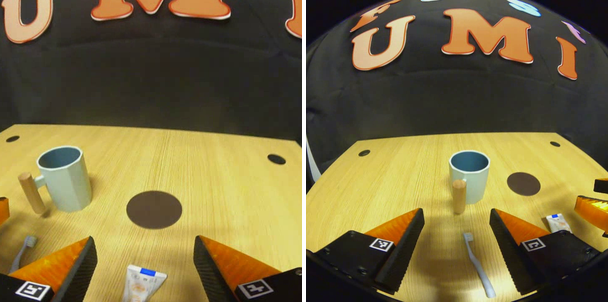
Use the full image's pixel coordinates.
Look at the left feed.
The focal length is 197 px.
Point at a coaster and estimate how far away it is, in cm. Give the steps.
Position in the image: (154, 209)
Endpoints: (126, 210), (181, 210)
Apparent size = 181 − 126 = 55 px
True size ≈ 10.1 cm
Depth = focal length × true size / apparent size = 197 × 10.1 / 55 = 36.2 cm
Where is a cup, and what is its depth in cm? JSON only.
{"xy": [65, 178], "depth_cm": 29.6}
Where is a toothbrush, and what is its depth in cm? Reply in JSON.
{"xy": [29, 241], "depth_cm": 26.3}
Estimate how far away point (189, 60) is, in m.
0.484
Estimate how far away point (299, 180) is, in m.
0.390
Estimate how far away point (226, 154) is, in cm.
51.0
